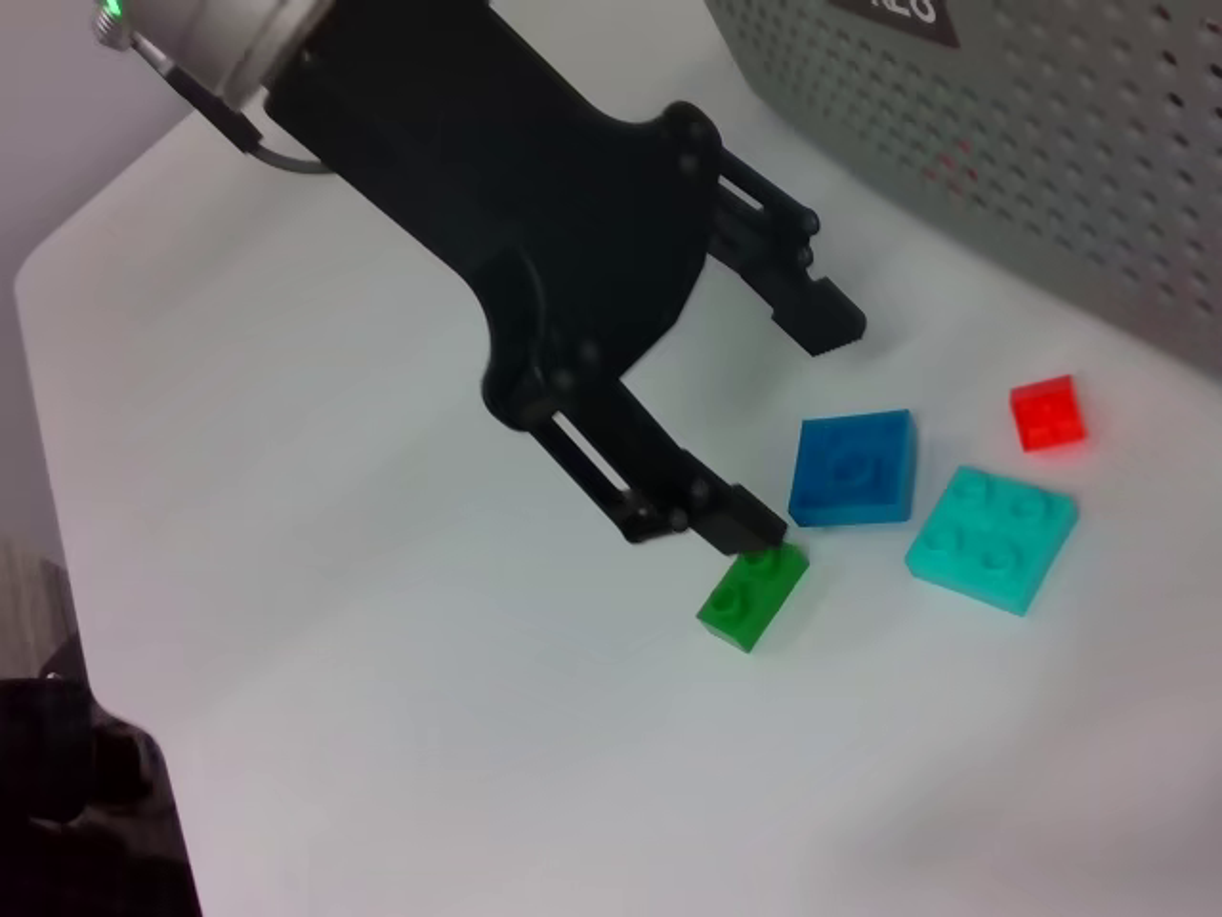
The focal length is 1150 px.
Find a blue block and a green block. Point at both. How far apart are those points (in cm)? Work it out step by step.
Blue block: pixel (854, 469), depth ≈ 32.2 cm
Green block: pixel (755, 595), depth ≈ 31.6 cm
Difference across the image ≈ 4.5 cm
Depth difference = 32.2 - 31.6 = 0.6 cm
Distance = sqrt(difference across the image^2 + depth difference^2) = sqrt(4.5^2 + 0.6^2) = 4.5 cm
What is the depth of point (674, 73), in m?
0.483
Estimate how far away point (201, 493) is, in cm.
48.8
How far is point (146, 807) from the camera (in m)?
1.246
